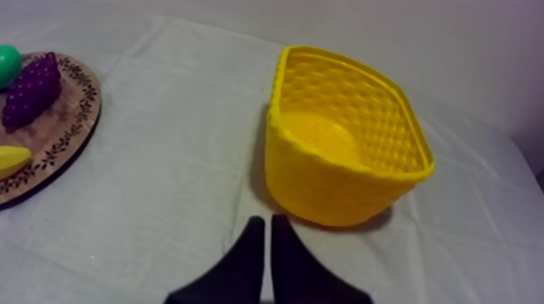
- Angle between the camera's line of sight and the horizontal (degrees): 43
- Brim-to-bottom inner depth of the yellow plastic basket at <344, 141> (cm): 10
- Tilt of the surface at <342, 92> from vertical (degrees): 5
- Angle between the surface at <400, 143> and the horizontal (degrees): 77
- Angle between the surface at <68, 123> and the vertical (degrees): 81
